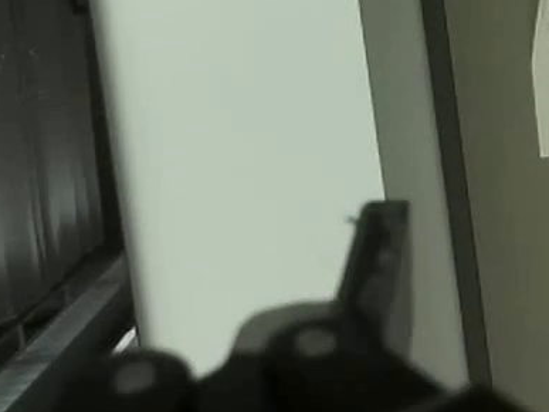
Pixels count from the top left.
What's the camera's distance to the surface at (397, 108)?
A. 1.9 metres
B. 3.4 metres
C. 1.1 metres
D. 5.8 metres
A. 1.9 metres
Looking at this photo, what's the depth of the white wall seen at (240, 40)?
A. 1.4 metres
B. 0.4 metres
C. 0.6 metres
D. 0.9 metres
A. 1.4 metres
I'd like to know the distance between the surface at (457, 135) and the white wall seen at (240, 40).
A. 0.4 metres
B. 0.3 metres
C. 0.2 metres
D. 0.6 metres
D. 0.6 metres
